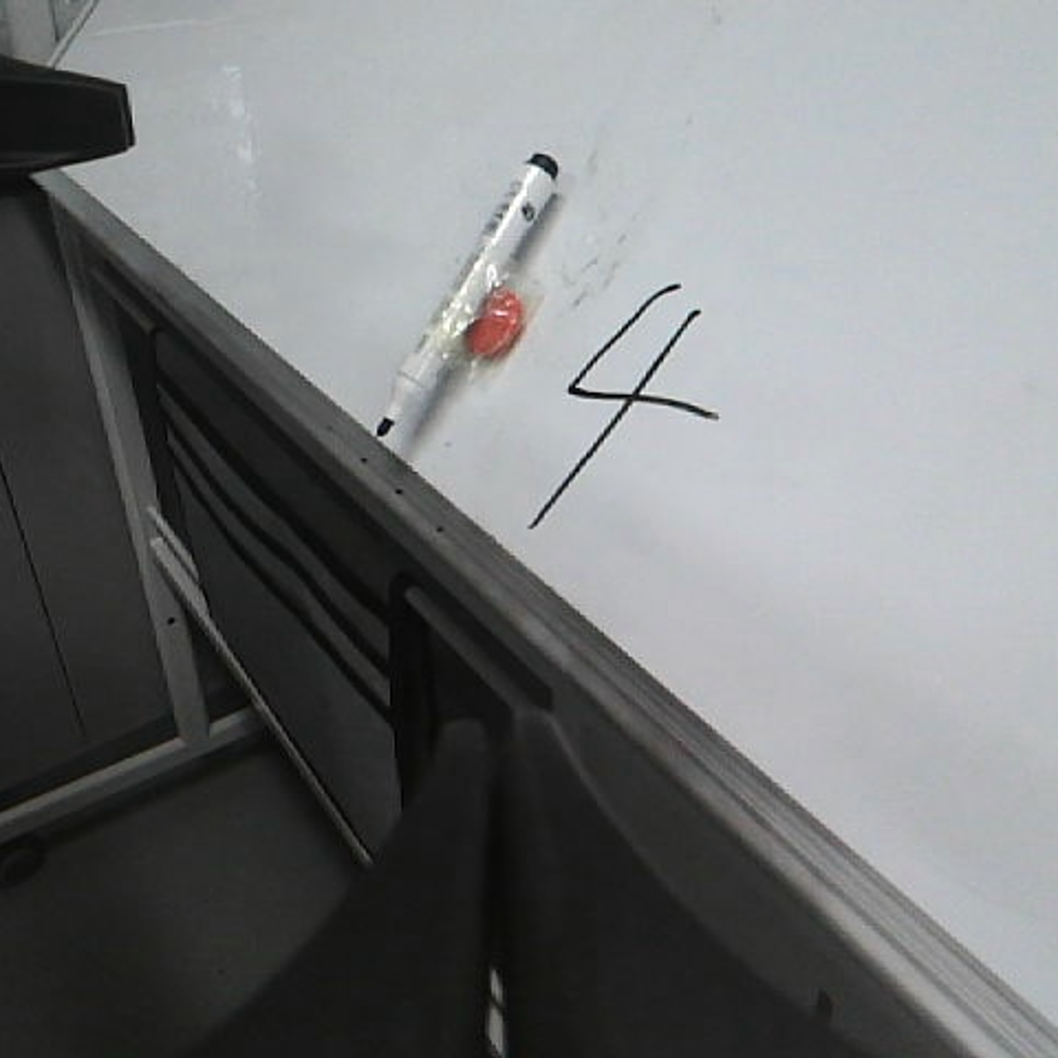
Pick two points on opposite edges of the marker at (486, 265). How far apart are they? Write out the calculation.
Real size ≈ 12.7 cm
Edge pixels: (385, 434), (551, 159)
Size in the image = √((551 − 385)² + (434 − 159)²) = 321 px
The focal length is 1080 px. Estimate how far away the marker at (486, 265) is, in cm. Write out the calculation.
Depth = focal length × real size / size in the image = 1080 × 12.7 / 321 = 42.7 cm
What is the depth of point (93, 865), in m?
1.338
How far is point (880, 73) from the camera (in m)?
0.359
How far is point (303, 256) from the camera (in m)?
0.543
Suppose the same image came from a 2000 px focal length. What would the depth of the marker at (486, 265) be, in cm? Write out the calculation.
Depth = focal length × real size / size in the image = 2000 × 12.7 / 321 = 79.1 cm
